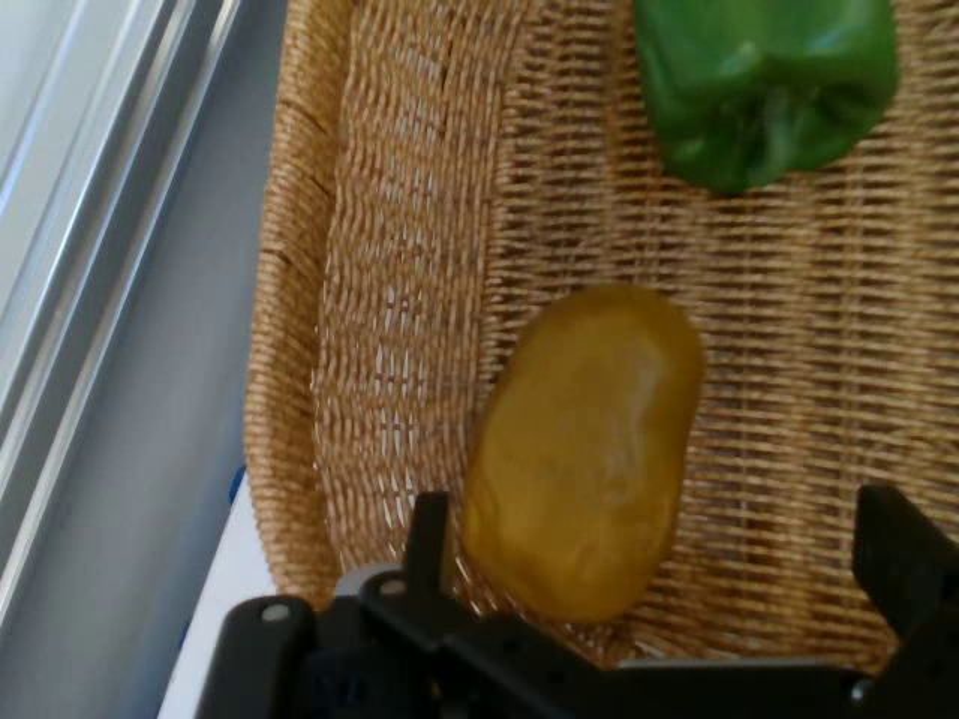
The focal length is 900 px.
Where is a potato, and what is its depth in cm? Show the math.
Pixel: (586, 448)
Endpoints: (548, 621), (611, 285)
Size in the image = sqrt((611 - 548)^2 + (621 - 285)^2) = 342 px
True size: about 9.1 cm
Distance from the camera = focal length * true size / size in the image = 900 * 9.1 / 342 = 23.9 cm
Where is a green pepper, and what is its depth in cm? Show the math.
Pixel: (764, 75)
Endpoints: (645, 97), (892, 97)
Size in the image = 892 - 645 = 247 px
True size: about 6.4 cm
Distance from the camera = focal length * true size / size in the image = 900 * 6.4 / 247 = 23.3 cm
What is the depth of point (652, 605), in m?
0.267
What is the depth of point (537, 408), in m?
0.235
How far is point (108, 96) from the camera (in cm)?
39.7
